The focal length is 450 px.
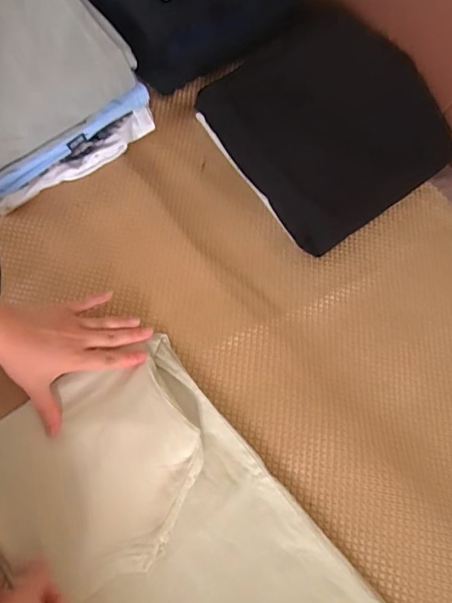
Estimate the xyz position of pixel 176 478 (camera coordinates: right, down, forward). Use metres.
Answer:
(-0.051, 0.167, 0.448)

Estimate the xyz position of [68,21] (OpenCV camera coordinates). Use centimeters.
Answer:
(-19.6, -34.9, 51.2)

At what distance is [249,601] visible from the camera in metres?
0.44

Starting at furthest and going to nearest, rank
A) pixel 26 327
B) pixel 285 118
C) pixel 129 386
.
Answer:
pixel 285 118
pixel 129 386
pixel 26 327

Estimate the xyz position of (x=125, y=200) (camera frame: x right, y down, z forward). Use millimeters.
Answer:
(-126, -126, 535)

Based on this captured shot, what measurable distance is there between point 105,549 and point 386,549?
0.872 ft

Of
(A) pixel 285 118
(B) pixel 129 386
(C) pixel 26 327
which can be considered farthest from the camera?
(A) pixel 285 118

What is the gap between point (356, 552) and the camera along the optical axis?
479mm

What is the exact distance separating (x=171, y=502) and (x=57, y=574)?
0.381 feet

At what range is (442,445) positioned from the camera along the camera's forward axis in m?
0.53

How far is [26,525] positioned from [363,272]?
45.8 centimetres

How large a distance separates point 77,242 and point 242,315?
214 mm

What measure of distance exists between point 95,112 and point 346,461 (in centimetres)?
46.0

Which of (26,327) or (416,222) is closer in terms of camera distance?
(26,327)

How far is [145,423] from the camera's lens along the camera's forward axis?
45.7 cm

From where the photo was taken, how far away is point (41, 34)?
0.52m

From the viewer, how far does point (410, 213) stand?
622mm

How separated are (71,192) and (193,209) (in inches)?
6.06

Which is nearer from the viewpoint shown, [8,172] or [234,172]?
[8,172]

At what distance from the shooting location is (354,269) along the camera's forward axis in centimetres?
58.0

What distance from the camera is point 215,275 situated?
0.53 meters

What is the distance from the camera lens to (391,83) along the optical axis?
565mm

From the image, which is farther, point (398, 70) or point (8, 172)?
point (398, 70)
